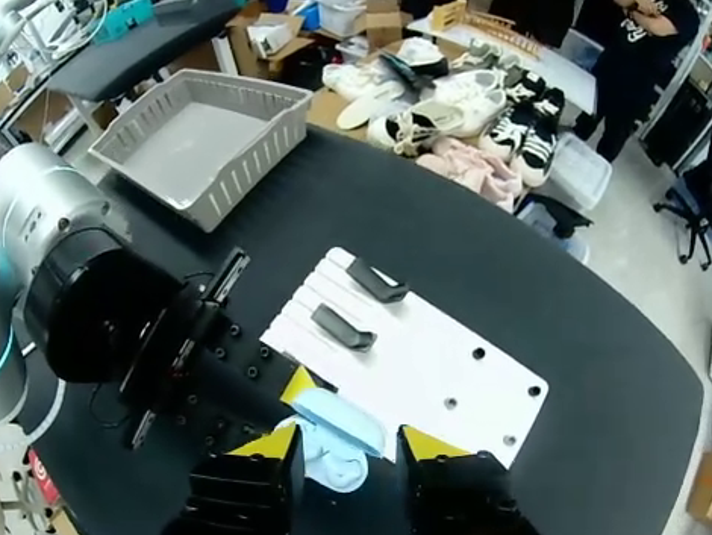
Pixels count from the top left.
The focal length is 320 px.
1. Give an estimate of the distance between the spot at x=199, y=58 and the case at x=335, y=438. Use a full sentence.
Taking depth into account, the spot at x=199, y=58 and the case at x=335, y=438 are 154.8 cm apart.
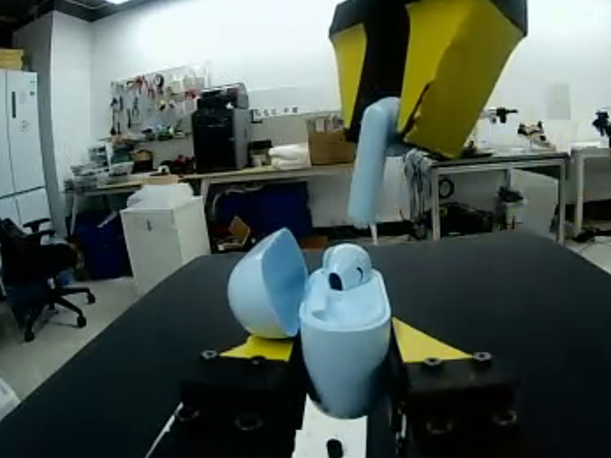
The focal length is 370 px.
2. Give an estimate of the distance between the pale blue earbud case at x=344, y=310 and the spot at x=419, y=182. Use a full sentence.
Taking depth into account, the pale blue earbud case at x=344, y=310 and the spot at x=419, y=182 are 256.4 cm apart.
